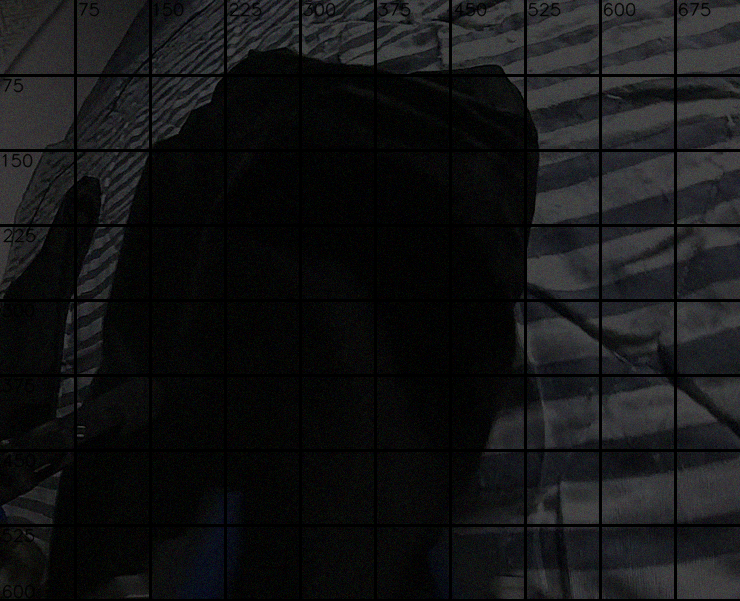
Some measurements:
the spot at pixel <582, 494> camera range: 10 centimetres
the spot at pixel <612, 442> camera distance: 10 centimetres
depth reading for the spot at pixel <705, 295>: 10 centimetres
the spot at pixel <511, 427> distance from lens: 12 centimetres
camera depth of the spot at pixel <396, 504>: 11 centimetres
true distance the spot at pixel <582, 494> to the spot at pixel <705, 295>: 6 centimetres
